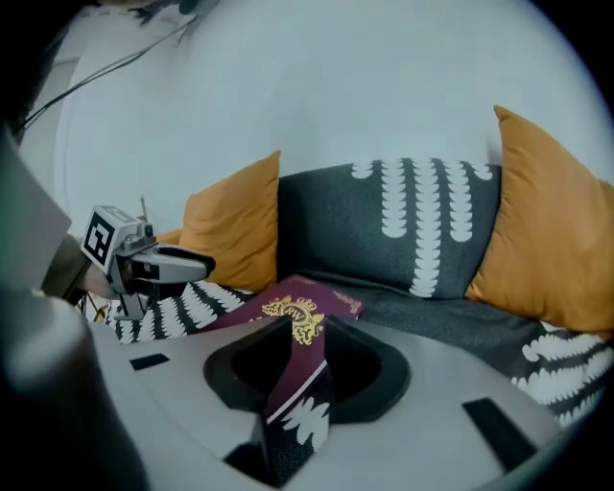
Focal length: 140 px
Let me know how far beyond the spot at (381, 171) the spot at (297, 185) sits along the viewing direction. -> about 108 mm
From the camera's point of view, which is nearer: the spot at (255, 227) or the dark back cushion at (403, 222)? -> the dark back cushion at (403, 222)
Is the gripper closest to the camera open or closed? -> It looks open, with a gap between its two dark fingertips.
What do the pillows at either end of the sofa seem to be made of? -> They seem to be made of soft, smooth fabric.
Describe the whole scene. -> A gripper reaches toward a dark sofa with a white leaf-like pattern, set against a pale wall, with orange cushions at both ends. A maroon item with a gold emblem lies on the seat in front of the gripper. On the left is another gripper-like device with a black and white square marker on it.
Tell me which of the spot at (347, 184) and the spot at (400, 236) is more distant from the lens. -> the spot at (347, 184)
